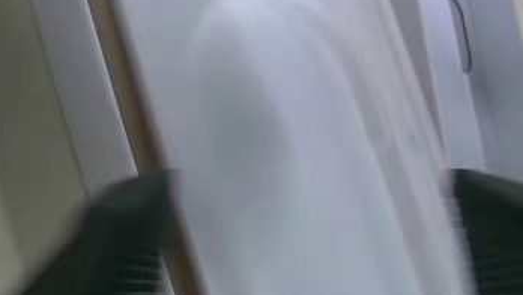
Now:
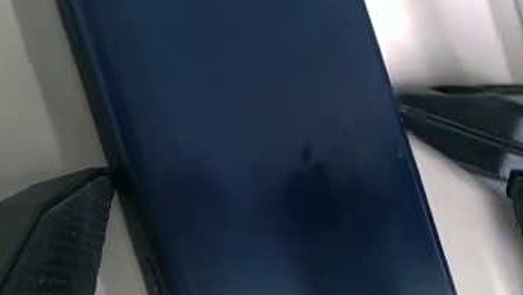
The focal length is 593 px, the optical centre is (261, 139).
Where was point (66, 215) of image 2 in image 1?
on the gripper
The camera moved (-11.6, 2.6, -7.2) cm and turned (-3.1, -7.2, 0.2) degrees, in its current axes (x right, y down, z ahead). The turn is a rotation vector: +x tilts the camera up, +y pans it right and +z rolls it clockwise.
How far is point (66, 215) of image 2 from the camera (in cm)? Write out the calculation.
Match in image 1: it moves with the camera, so can't triangulate
Depth: about 8.1 cm
